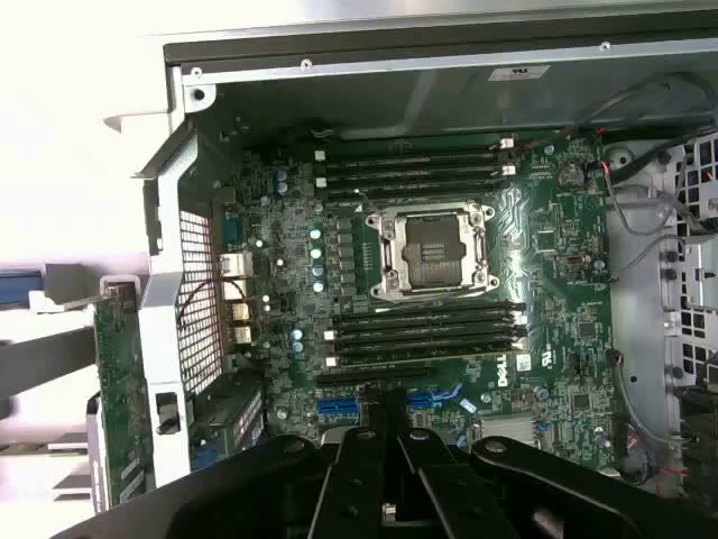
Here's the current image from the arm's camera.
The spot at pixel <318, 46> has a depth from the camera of 19.8 cm.
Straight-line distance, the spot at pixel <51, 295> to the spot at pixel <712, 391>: 50.6 cm.
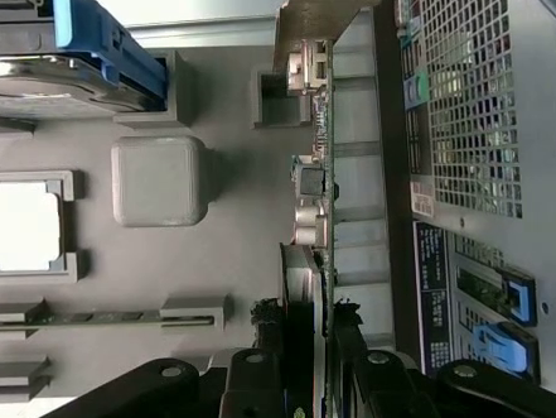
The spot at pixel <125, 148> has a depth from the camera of 15.5 cm.
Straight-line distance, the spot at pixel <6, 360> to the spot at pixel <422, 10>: 30.7 cm.
